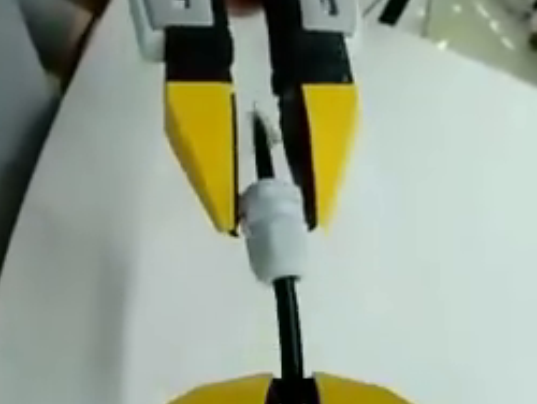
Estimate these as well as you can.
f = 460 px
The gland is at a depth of 136 mm.
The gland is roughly 18 mm across.
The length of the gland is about 31 mm.
